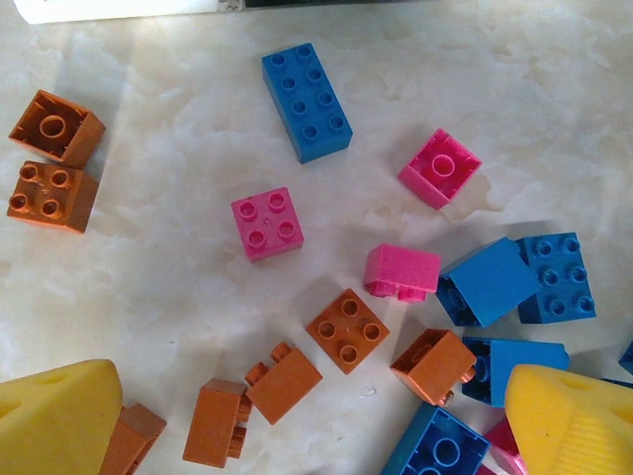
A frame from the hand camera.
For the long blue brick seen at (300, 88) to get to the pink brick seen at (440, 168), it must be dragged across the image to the right.
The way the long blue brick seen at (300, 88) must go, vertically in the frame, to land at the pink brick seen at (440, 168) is down.
